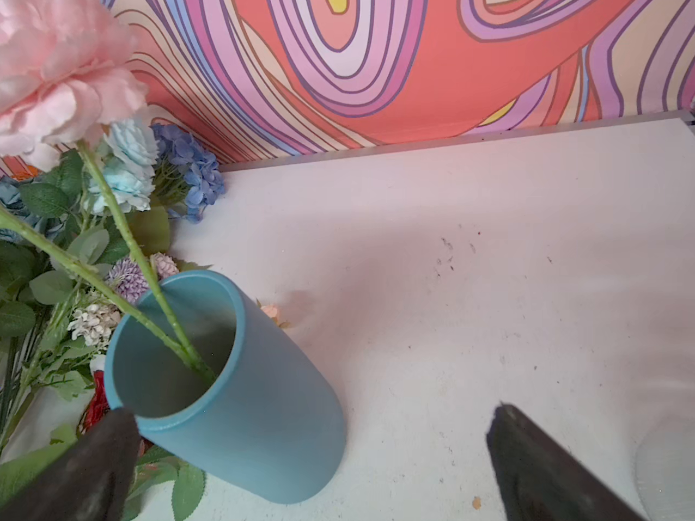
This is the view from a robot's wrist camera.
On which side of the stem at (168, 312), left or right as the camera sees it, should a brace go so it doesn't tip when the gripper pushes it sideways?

Left

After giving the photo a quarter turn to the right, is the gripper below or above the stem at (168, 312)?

Below

